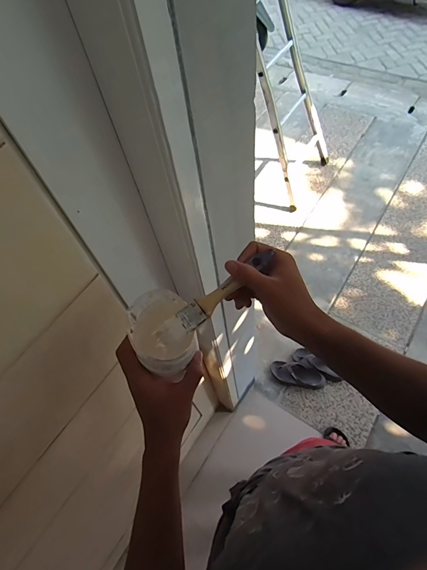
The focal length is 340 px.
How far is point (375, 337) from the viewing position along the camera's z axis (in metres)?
1.77

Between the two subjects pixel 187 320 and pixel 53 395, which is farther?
pixel 53 395

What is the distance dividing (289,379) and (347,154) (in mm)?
1829

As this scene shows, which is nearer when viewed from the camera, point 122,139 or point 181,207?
point 122,139

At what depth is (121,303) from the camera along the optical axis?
566 millimetres

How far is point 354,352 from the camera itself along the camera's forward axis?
1.414 feet

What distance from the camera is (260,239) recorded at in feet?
6.96

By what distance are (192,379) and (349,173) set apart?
2.43 m

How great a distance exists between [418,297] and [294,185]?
104.8 centimetres

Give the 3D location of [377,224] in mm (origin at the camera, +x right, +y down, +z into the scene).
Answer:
(1062, -395, 2187)

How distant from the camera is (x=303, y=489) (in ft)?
1.08

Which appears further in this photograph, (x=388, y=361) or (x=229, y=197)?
(x=229, y=197)

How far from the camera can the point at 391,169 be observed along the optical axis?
2.40m

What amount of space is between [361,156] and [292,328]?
2582 millimetres

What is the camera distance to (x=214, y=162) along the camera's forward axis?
17.90 inches

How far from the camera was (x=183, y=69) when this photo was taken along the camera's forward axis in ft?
1.11

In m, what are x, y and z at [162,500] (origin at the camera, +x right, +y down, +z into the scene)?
(-0.064, 0.272, 0.427)

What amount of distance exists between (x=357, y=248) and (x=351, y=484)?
6.618 feet

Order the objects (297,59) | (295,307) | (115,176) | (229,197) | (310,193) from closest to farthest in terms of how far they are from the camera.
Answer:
(295,307) → (115,176) → (229,197) → (297,59) → (310,193)

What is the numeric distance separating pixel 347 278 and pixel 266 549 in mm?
1863

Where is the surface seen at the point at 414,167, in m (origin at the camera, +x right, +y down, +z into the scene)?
(1.435, -0.840, 2.413)

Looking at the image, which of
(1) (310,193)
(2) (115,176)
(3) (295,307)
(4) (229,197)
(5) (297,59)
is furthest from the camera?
(1) (310,193)

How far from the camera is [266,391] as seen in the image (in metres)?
1.66
